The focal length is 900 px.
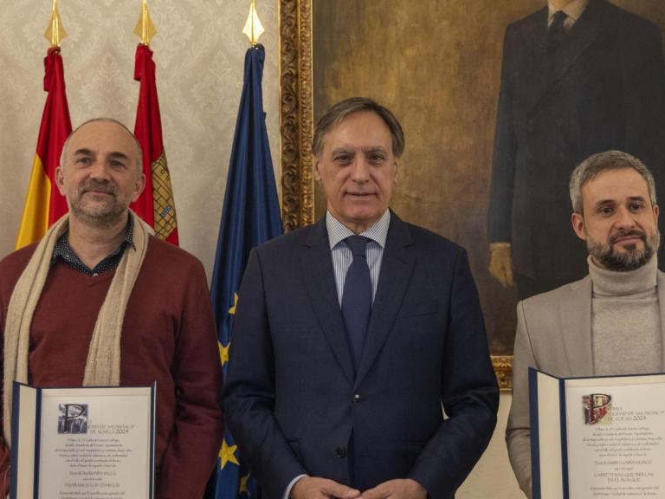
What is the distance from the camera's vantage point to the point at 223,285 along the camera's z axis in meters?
3.90

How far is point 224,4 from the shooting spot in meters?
4.35

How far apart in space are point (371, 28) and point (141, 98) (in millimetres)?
1105

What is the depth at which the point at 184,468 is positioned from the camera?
2.77 meters

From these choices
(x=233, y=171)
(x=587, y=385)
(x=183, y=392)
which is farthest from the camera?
(x=233, y=171)

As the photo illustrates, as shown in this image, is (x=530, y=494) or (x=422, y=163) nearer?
(x=530, y=494)

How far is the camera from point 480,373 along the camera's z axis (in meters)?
2.70

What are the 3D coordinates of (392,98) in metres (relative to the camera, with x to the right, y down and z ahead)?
(0.28, -0.69, 4.13)

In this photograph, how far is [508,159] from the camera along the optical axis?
4.01m

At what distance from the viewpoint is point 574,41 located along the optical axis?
13.0 ft

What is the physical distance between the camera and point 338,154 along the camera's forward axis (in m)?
2.78

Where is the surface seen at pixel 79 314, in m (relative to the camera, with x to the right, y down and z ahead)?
(-0.81, 0.21, 2.88)

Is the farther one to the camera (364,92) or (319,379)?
(364,92)

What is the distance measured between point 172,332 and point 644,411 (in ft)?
4.76

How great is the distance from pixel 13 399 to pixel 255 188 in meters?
1.68

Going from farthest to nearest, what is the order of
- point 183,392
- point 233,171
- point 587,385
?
point 233,171, point 183,392, point 587,385

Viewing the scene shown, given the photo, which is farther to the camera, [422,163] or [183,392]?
[422,163]

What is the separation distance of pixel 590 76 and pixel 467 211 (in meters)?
0.80

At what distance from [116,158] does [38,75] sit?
1.56 m

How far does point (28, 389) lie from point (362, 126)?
124cm

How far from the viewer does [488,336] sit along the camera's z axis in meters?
3.98

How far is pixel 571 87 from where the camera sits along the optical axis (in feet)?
13.0

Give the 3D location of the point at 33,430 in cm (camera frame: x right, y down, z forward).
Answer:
(-83, 50, 253)
